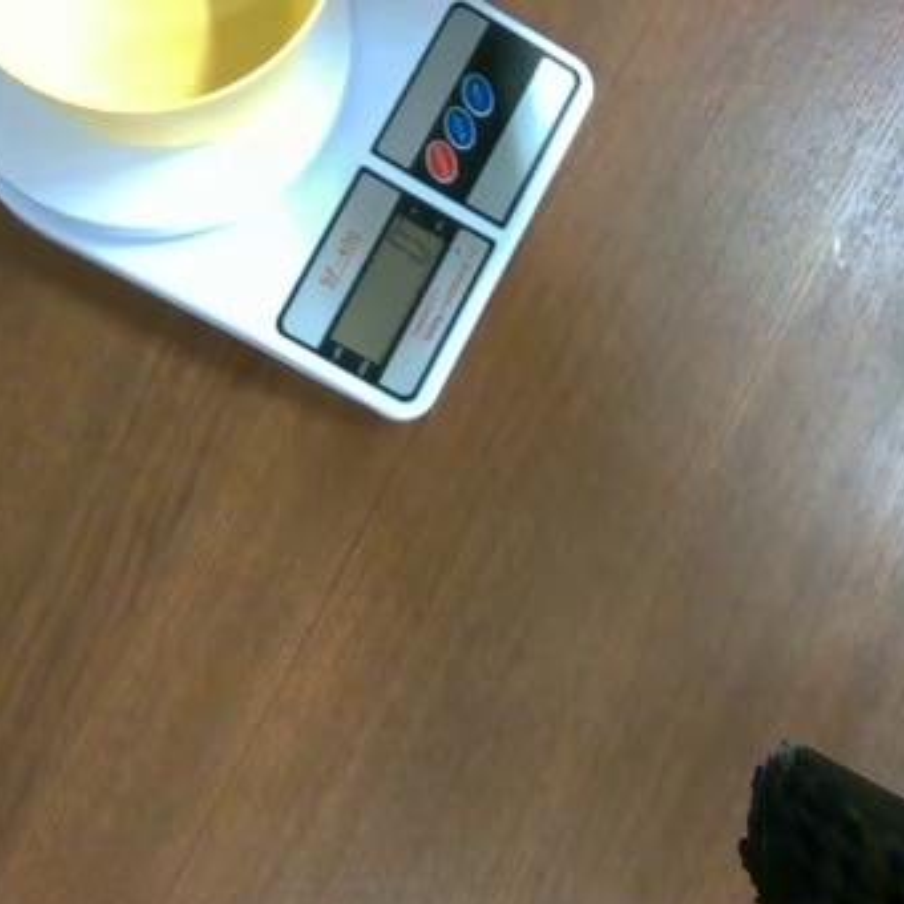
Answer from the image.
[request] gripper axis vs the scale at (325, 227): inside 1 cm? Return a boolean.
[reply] False
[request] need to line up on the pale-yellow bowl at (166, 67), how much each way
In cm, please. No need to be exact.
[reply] Adjust 7 cm to the left and 7 cm up.
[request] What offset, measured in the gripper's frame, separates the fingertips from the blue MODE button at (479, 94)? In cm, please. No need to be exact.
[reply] Estimate: 4 cm to the right, 6 cm up and 27 cm forward.
